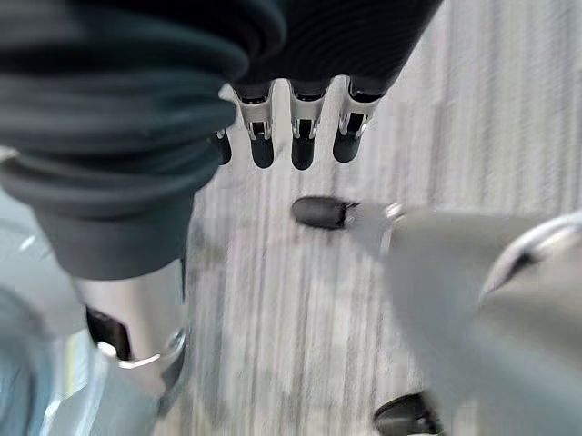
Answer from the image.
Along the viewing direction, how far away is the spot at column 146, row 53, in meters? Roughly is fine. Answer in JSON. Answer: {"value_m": 0.04}
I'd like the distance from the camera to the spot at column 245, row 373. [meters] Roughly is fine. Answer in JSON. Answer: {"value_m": 0.64}
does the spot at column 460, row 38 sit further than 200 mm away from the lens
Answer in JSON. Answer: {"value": true}
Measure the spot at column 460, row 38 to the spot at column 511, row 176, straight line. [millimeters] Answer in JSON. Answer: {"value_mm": 274}
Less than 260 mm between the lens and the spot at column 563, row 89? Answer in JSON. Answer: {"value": false}
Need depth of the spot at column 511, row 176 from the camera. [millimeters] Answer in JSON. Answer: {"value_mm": 529}
